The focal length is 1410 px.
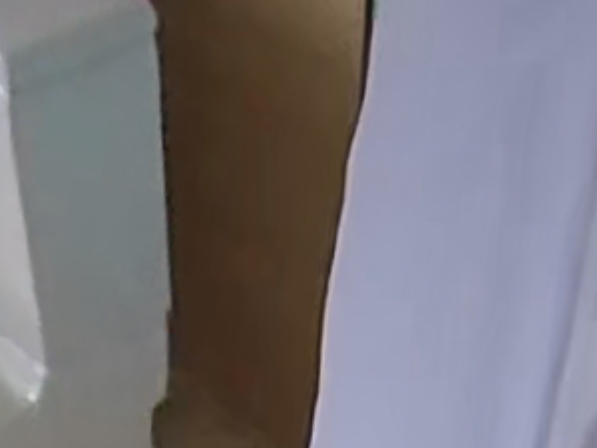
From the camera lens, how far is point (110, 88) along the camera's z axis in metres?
1.36

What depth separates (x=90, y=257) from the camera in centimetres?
144.8

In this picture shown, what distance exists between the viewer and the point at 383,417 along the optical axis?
344 millimetres

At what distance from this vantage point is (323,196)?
158.8 centimetres

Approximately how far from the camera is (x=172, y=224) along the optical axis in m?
1.53

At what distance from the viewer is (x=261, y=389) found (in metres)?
1.66

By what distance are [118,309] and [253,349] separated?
8.19 inches

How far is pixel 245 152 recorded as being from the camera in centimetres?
150.7

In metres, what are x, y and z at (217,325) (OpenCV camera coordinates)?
(-0.093, 0.117, 1.624)

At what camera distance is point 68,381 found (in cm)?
147.8

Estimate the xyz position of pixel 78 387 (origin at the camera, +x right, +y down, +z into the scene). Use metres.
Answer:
(-0.235, 0.174, 1.492)

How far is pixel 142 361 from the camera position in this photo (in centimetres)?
157.6

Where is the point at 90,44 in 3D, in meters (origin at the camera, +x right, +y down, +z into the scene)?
(-0.194, -0.166, 1.308)
